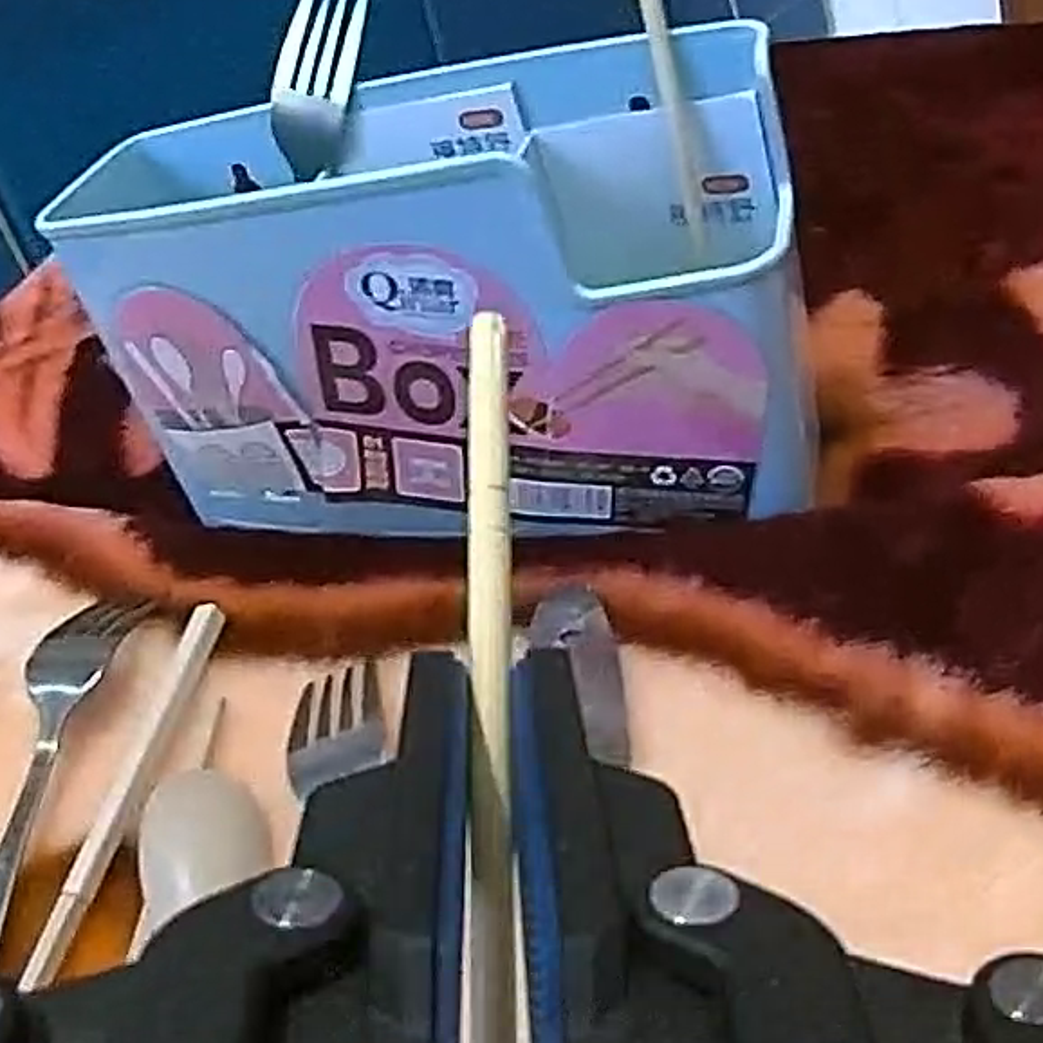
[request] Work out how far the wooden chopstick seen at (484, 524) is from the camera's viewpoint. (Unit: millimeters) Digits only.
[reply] 139
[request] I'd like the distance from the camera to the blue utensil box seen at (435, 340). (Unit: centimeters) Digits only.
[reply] 25.6
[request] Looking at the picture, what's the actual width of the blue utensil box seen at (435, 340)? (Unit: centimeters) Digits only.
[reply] 12.0
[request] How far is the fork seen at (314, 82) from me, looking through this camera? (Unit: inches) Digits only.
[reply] 11.5
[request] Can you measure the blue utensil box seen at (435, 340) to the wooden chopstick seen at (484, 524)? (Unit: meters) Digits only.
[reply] 0.122
